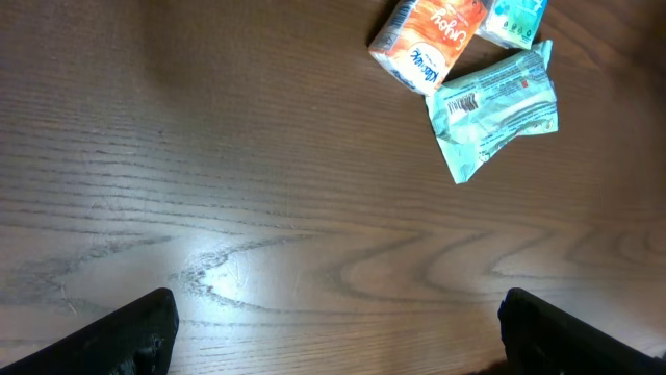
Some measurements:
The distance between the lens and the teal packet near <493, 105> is 26.0 centimeters.
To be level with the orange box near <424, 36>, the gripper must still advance 16.8 centimeters.
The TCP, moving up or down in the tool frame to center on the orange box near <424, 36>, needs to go 6.4 centimeters up.
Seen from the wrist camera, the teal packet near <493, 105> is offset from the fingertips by 12.3 centimeters right.
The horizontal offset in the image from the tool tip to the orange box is 5.8 centimeters right.
